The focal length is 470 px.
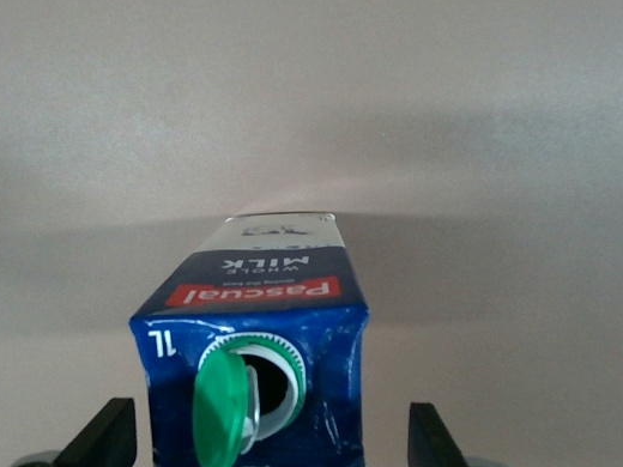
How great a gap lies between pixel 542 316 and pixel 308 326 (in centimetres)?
26.8

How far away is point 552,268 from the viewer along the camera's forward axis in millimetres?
332

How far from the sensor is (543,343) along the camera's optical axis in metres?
0.343

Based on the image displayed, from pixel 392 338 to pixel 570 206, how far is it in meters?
0.154

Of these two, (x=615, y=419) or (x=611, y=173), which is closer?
(x=611, y=173)

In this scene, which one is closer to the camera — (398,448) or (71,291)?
(71,291)

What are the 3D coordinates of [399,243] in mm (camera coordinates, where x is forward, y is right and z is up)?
(324, 61, -7)

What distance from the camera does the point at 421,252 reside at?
32.6cm

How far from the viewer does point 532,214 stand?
0.323 metres

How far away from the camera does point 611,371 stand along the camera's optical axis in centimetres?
35.0

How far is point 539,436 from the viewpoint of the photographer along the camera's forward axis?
359 millimetres

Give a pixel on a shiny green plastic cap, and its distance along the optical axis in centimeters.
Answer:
(218, 413), 11.7 centimeters

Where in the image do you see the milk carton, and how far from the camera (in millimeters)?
(258, 341), 131 millimeters

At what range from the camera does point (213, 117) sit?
303 mm

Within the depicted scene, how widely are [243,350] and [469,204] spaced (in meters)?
0.237

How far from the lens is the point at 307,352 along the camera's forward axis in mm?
135

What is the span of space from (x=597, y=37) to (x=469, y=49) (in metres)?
0.082

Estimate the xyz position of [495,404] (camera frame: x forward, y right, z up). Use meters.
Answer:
(0.352, 0.141, -0.131)

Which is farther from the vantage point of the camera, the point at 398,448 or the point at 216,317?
the point at 398,448
